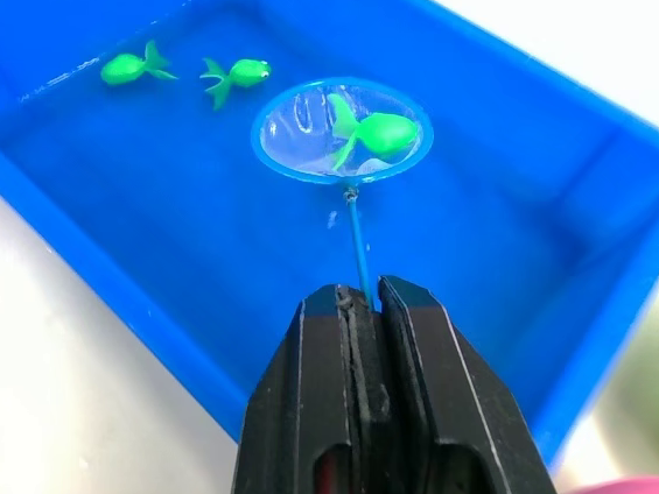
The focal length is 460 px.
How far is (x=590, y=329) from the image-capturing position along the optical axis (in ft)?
0.464

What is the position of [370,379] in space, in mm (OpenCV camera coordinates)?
(6, 19, 66)

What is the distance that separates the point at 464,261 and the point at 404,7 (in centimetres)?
12.7

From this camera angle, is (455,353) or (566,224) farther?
(566,224)

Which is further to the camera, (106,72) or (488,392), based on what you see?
(106,72)

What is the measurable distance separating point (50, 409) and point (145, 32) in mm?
212

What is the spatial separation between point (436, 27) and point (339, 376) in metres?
0.204

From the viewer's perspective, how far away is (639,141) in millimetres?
184

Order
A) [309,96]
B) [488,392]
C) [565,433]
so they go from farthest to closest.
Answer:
[309,96]
[565,433]
[488,392]

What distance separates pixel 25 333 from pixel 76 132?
10.6 centimetres

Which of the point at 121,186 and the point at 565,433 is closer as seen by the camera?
the point at 565,433

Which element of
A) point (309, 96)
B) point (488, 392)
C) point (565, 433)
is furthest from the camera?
point (309, 96)

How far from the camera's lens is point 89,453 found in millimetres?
184

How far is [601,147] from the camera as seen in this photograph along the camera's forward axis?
0.640 ft

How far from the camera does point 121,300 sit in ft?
0.442

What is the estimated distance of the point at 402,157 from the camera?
7.64 inches

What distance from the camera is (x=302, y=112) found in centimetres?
19.8

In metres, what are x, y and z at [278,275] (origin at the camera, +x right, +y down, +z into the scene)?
(-0.022, 0.013, 0.202)

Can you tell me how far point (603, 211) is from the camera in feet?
0.679

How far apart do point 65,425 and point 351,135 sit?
6.70 inches

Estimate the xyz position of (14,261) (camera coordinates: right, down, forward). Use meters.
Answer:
(-0.149, 0.007, 0.218)

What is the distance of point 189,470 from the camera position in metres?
0.180

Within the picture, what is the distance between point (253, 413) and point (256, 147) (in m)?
0.153
